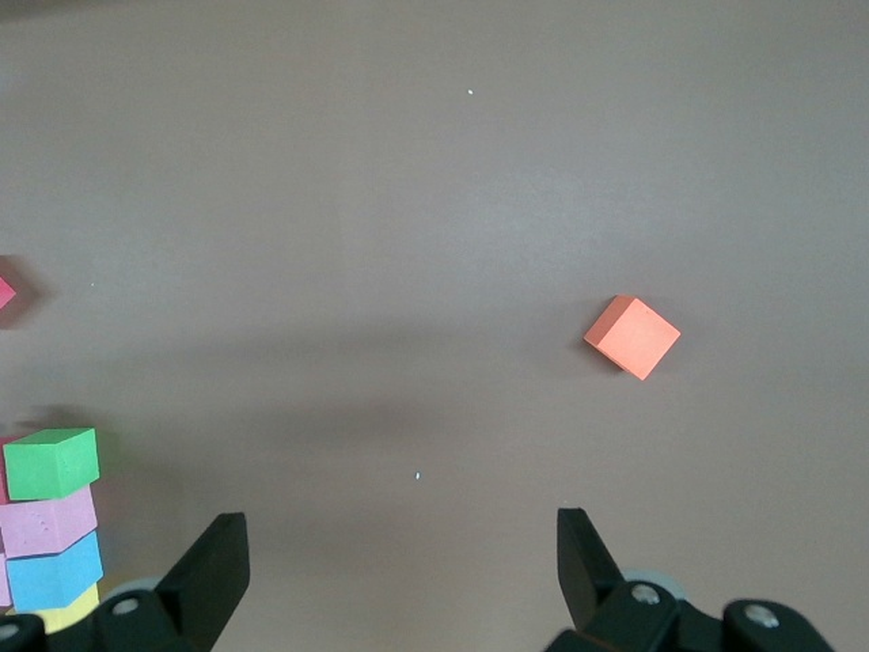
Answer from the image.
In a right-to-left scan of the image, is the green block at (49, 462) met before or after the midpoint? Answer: after
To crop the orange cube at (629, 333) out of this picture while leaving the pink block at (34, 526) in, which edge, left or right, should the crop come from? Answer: right
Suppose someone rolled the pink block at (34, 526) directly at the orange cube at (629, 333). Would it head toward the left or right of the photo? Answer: right
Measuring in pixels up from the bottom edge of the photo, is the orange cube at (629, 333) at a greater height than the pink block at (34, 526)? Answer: yes
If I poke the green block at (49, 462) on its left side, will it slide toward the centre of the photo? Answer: yes
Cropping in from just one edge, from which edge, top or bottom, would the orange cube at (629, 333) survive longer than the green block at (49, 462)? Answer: bottom
